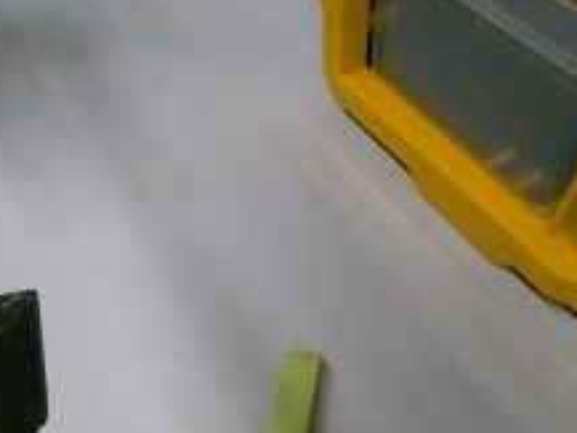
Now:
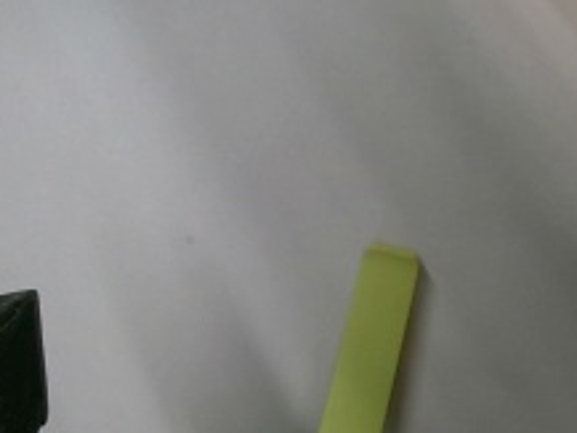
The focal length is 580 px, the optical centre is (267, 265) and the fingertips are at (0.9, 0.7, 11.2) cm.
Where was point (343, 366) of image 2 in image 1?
[273, 421]
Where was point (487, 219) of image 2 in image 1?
[365, 331]
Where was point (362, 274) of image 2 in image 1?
[285, 366]
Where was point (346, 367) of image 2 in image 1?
[276, 423]
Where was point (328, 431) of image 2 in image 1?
out of view
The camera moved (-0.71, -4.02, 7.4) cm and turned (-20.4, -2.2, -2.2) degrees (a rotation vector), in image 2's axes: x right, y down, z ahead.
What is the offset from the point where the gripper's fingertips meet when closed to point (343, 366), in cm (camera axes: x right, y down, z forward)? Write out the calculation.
In image 1: (273, 421)
Lens distortion: small
With the camera's turn undone = (273, 421) rotated by (20.4, 2.2, 2.2) degrees = (293, 211)
Parallax in y = 211 - 366 = -155 px
Pixels from centre = 211 - 265 = -54 px
Depth = (focal length * move down - pixels from centre * move ahead) / parallax = (580 * (-4.02) - (-54) * 7.4) / (-155) = (-2331.6 - (-399.6)) / (-155) = -1932 / (-155) = 12.5 cm
Right of the camera = (x - centre x) * depth / focal length = (343 - 267) * 12.5 / 580 = 1.6 cm
Down from the camera = (y - centre y) * depth / focal length = (366 - 265) * 12.5 / 580 = 2.2 cm
From the fingertips = (right, down, depth) - fingertips = (1.6, 2.2, 12.5) - (0.9, 0.7, 11.2) = (0.7, 1.5, 1.3) cm
If I closed now, would that point be between the fingertips? no
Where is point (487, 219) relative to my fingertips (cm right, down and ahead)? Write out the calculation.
In image 1: (365, 331)
Lens distortion: small
With the camera's turn undone = (365, 331) rotated by (20.4, 2.2, 2.2) degrees = (392, 125)
Parallax in x = 392 - 487 = -95 px
Pixels from centre = 392 - 267 = 125 px
Depth = (focal length * move right - pixels from centre * move ahead) / parallax = (580 * (-0.71) - 125 * 7.4) / (-95) = (-411.8 - 925) / (-95) = -1336.8 / (-95) = 14.1 cm
Right of the camera = (x - centre x) * depth / focal length = (487 - 267) * 14.1 / 580 = 5.3 cm
Down from the camera = (y - centre y) * depth / focal length = (219 - 265) * 14.1 / 580 = -1.1 cm
From the fingertips = (right, down, depth) - fingertips = (5.3, -1.1, 14.1) - (0.9, 0.7, 11.2) = (4.4, -1.8, 2.9) cm
If I closed now, would that point be between the fingertips? no
